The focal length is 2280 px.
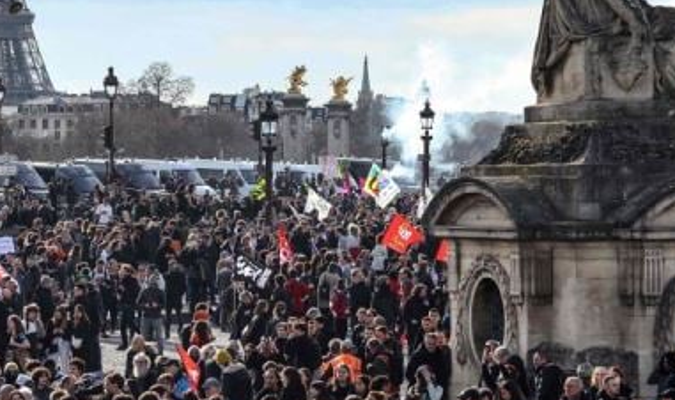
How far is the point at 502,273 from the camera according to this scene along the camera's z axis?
24574mm

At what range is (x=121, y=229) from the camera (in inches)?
1547

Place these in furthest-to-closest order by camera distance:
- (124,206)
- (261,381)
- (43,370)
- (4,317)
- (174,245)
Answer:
(124,206), (174,245), (4,317), (261,381), (43,370)

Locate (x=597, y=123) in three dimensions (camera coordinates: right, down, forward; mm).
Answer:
(2784, -826, 24623)

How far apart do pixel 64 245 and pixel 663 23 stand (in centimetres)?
1616

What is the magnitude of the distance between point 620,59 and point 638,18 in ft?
1.57

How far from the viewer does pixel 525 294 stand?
24150mm

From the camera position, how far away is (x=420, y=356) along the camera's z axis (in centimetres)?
2394

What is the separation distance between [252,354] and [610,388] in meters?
6.17

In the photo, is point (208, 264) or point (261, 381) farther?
point (208, 264)

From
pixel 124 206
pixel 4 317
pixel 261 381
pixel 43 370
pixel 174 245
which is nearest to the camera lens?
pixel 43 370

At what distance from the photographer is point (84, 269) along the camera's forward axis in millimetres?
35977

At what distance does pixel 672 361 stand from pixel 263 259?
49.2 feet

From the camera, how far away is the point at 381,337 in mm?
24119

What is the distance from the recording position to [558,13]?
25.1m

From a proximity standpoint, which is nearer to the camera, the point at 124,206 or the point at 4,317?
the point at 4,317

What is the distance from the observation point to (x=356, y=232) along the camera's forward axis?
40.4 metres

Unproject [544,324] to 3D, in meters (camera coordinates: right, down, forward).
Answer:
(2.17, 1.31, 24.14)

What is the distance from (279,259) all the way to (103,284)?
2.76 meters

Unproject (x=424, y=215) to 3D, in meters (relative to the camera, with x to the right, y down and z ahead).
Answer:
(0.98, 0.17, 26.02)

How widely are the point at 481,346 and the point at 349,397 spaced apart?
6.46 metres

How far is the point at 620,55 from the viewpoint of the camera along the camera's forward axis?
81.7 feet

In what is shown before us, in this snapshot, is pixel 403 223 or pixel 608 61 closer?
pixel 608 61
